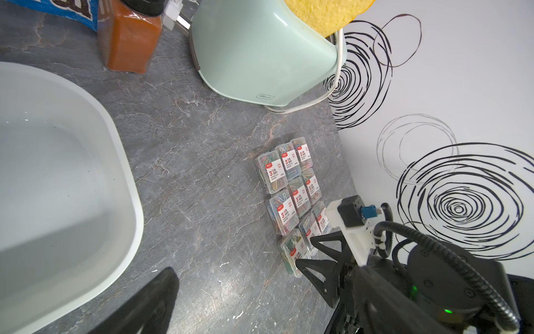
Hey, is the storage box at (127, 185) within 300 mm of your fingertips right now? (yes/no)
yes
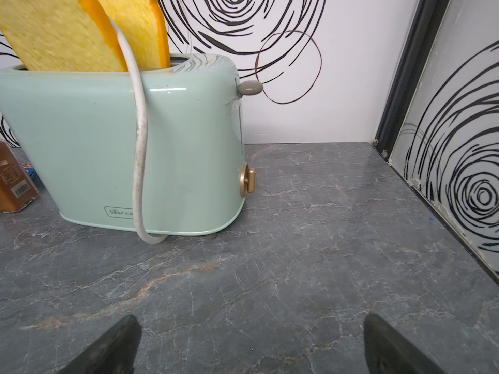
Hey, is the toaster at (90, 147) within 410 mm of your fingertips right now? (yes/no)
yes
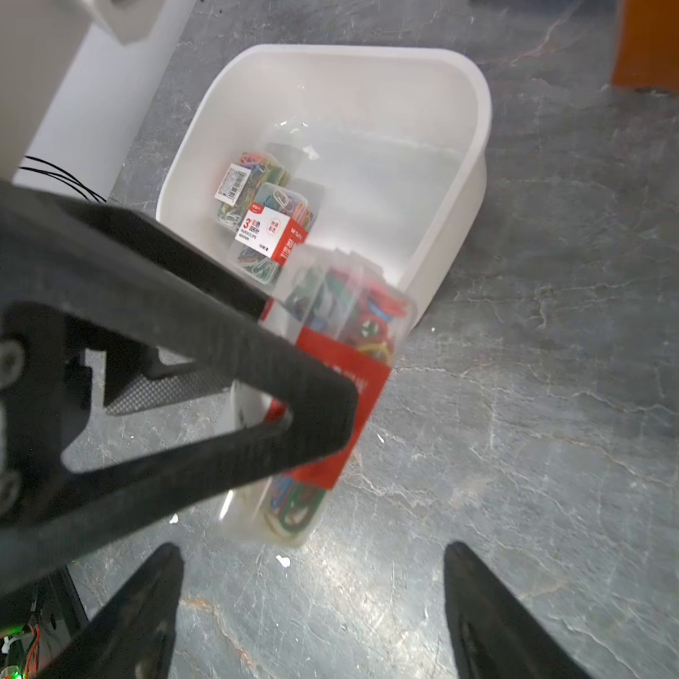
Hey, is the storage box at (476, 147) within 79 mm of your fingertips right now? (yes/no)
no
